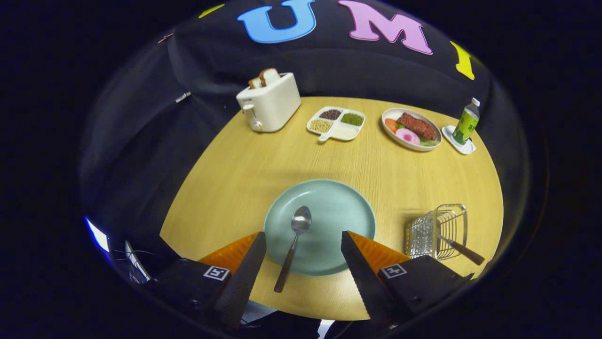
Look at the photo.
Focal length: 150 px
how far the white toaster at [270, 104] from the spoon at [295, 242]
0.398 meters
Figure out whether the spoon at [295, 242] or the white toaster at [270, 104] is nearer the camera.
the spoon
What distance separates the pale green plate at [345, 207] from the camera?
0.274 meters
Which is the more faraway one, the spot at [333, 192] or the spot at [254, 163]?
the spot at [254, 163]
